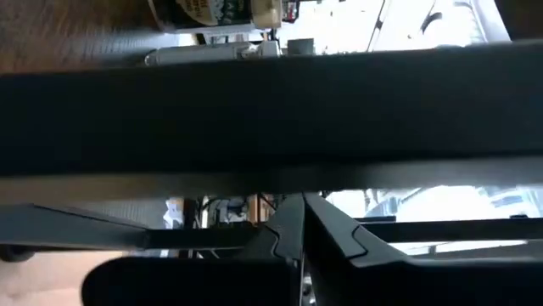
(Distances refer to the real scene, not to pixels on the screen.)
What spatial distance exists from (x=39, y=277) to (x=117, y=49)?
0.277 metres

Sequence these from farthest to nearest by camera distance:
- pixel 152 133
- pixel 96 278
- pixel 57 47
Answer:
1. pixel 57 47
2. pixel 152 133
3. pixel 96 278

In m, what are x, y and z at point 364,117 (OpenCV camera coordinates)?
(0.018, -0.008, 0.055)

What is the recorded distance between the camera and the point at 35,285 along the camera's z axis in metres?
0.245

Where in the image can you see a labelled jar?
(215,13)

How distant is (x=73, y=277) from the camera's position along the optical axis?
0.947 feet

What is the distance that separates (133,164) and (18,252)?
267 millimetres

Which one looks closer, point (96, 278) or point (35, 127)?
point (96, 278)

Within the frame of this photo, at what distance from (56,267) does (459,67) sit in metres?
0.352

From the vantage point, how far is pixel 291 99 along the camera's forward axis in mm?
57

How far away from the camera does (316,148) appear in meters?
0.054

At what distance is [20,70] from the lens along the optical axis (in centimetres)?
23.0

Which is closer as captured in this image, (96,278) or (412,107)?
(96,278)

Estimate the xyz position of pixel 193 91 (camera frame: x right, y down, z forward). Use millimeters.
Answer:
(-17, -13, 58)

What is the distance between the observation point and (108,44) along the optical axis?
344 millimetres

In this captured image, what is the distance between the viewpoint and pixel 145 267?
3.5 cm

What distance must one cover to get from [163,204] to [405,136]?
0.491 m

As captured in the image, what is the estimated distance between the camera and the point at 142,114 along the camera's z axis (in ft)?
0.185
